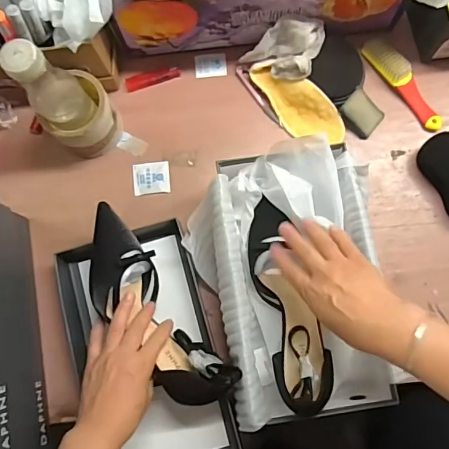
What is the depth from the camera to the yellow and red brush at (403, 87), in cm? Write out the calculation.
Edge pixels: (369, 40), (443, 126)
Real size parallel to the image plane ≈ 16.0 cm
Size in pixels = √((443 - 369)² + (126 - 40)²) = 113 px
Focal length ≈ 450 px
Distance from the camera = focal length · real size / size in pixels = 450 · 16.0 / 113 = 63.7 cm
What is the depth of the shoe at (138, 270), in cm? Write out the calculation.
Edge pixels: (97, 207), (229, 391)
Real size parallel to the image plane ≈ 27.1 cm
Size in pixels = √((229 - 97)² + (391 - 207)²) = 226 px
Distance from the camera = focal length · real size / size in pixels = 450 · 27.1 / 226 = 54.0 cm
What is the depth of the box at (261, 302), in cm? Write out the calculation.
Edge pixels: (280, 146), (333, 414)
Real size parallel to the image plane ≈ 32.6 cm
Size in pixels = √((333 - 280)² + (414 - 146)²) = 273 px
Distance from the camera = focal length · real size / size in pixels = 450 · 32.6 / 273 = 53.7 cm
